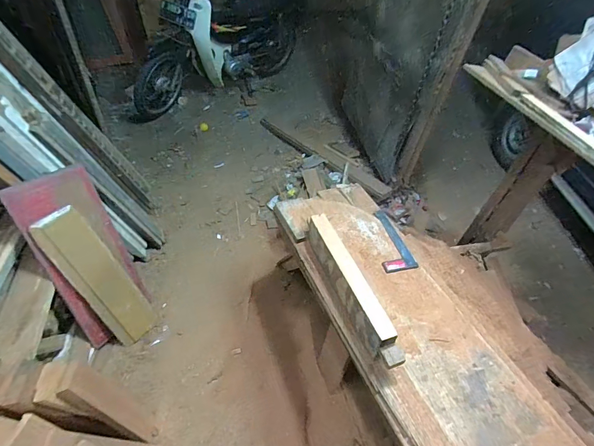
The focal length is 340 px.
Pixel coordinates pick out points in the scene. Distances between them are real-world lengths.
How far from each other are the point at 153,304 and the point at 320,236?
1.066 meters

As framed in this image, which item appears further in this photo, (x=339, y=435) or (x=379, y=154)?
(x=379, y=154)

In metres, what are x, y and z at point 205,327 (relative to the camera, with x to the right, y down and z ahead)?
(-0.451, 0.512, 1.668)

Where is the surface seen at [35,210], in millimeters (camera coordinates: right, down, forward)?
(-963, -45, 1252)

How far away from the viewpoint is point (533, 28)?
3.919ft

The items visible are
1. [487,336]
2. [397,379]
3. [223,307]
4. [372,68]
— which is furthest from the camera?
[372,68]

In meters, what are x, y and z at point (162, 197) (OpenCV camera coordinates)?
(-0.857, -0.166, 2.176)

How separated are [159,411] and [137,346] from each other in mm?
305

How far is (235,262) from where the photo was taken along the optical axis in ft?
6.317

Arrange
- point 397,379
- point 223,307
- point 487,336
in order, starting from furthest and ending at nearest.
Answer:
point 223,307
point 487,336
point 397,379

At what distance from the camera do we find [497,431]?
0.833 m

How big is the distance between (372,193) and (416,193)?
1.424 ft

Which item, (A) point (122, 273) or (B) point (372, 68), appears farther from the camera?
(B) point (372, 68)

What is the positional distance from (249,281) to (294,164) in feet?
3.603

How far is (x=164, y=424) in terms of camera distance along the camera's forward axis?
1.309 m

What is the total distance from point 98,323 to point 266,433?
0.834 metres

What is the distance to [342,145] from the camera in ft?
9.267

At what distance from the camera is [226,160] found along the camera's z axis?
105.42 inches

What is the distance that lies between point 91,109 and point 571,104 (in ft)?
7.520

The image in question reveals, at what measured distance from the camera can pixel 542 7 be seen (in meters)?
1.148

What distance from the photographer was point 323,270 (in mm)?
1121

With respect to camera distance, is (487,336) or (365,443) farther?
(365,443)

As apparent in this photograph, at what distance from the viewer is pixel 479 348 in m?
0.994
